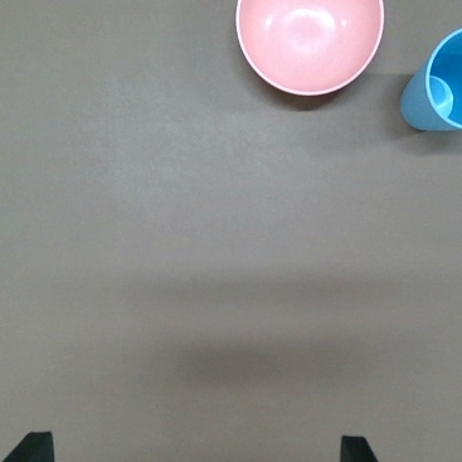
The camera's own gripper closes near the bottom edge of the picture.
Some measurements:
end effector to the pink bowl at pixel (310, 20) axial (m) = 0.349
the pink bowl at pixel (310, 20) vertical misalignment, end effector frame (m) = up: 0.267
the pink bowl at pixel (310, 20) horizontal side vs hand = right
